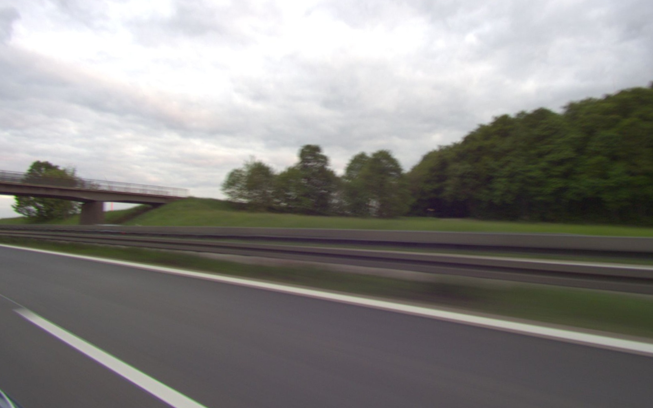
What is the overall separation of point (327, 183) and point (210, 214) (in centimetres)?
2811

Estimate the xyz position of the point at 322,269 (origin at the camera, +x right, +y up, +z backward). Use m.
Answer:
(-0.10, -1.69, -10.79)

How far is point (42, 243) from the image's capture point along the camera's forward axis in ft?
84.1

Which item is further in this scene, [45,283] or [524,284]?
[45,283]

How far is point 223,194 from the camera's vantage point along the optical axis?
2615 inches

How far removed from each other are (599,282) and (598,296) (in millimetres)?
1215

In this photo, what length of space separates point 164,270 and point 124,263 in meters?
3.02

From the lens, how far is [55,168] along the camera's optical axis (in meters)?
81.4

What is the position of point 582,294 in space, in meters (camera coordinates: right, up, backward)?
(4.21, -1.44, -6.53)

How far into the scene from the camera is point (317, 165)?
75762mm

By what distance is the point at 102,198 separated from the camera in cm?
5507

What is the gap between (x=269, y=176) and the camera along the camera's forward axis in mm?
67202

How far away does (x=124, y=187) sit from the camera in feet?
186

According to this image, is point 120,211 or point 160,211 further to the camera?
point 120,211

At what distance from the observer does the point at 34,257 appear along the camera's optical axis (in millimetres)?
16868

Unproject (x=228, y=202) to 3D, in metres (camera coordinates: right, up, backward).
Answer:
(-16.03, 0.25, -67.16)

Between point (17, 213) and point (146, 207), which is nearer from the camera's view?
point (146, 207)

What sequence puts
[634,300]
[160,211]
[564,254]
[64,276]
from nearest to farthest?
[634,300], [564,254], [64,276], [160,211]

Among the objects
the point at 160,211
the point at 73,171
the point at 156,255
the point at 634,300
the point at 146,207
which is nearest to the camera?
the point at 634,300

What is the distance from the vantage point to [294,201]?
7058 centimetres

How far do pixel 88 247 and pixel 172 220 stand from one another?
107ft

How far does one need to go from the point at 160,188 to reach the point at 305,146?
2737 centimetres

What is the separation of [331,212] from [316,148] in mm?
11925
